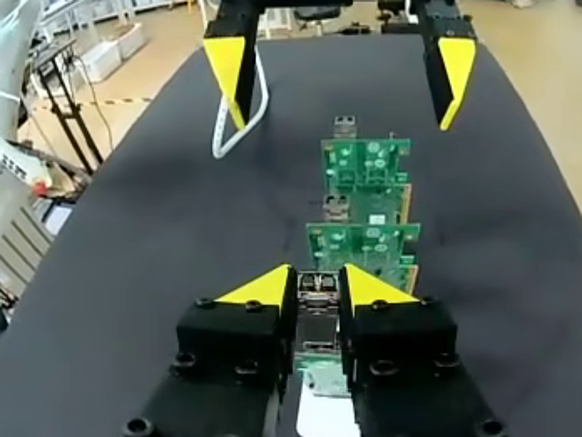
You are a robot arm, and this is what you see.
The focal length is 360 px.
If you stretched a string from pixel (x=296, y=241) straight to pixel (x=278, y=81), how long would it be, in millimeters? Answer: 355
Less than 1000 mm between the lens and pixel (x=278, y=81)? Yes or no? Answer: yes
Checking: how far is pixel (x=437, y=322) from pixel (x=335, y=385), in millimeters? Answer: 150
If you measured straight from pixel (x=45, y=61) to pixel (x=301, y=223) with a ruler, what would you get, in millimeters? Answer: 1392
